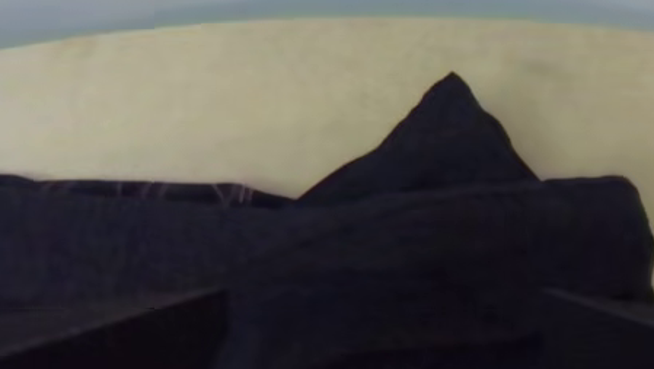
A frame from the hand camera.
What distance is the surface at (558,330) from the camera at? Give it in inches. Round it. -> About 4 inches from the camera.
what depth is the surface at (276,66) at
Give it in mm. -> Estimated at 283 millimeters.
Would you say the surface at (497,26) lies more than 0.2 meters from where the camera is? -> Yes.
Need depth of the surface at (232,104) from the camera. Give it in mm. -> 274 millimeters or so.
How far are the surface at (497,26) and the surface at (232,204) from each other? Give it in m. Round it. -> Just about 0.19 meters.
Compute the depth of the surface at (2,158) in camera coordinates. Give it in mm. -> 277 millimeters or so.
